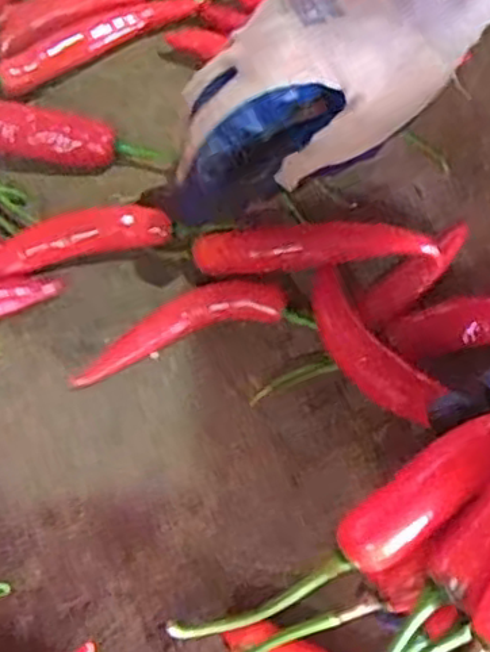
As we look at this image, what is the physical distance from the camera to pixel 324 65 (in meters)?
0.323

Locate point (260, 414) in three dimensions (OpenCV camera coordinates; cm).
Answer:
(0.7, 4.3, 38.4)

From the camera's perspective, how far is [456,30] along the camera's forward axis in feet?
1.064

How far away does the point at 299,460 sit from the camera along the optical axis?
0.377m

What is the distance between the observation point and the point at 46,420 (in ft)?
1.282

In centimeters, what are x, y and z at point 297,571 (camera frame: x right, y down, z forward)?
(2.4, 11.2, 35.8)

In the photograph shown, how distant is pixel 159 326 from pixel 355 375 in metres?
0.098

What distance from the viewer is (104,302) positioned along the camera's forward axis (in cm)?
41.2

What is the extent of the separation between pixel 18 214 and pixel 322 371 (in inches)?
7.24

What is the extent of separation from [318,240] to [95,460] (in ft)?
0.494

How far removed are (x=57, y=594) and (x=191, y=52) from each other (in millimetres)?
297

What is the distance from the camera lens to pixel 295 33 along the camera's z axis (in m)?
0.325

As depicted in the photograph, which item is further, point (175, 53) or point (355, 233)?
point (175, 53)

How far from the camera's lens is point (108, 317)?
0.410 m

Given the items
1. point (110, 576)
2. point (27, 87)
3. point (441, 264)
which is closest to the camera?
point (110, 576)

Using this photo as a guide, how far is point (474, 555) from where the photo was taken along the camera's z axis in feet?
0.785

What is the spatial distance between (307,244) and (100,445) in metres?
0.139

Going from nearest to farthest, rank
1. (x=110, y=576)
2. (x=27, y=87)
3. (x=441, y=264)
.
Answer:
(x=110, y=576) < (x=441, y=264) < (x=27, y=87)

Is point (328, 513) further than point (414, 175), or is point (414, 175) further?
point (414, 175)

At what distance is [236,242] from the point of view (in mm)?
397

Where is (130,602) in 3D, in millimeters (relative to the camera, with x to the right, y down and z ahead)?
(-52, 126, 354)

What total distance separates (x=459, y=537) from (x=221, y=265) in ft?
0.650

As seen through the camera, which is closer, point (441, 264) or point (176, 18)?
point (441, 264)
